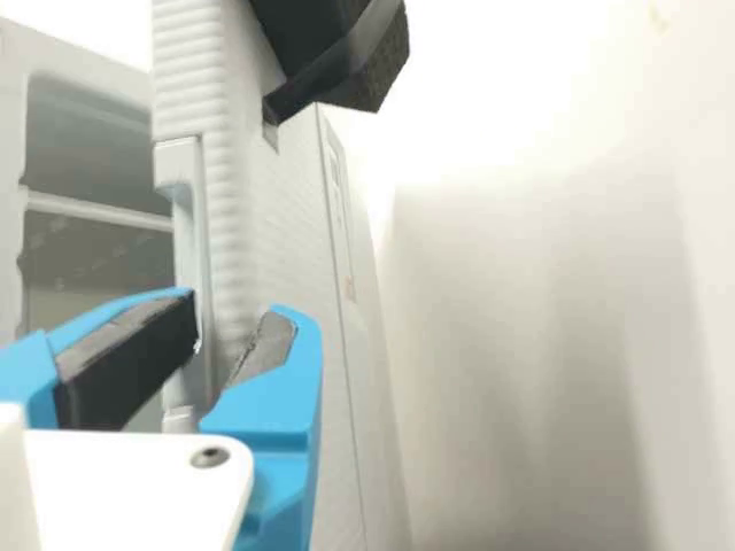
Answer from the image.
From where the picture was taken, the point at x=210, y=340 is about 5.4in away.
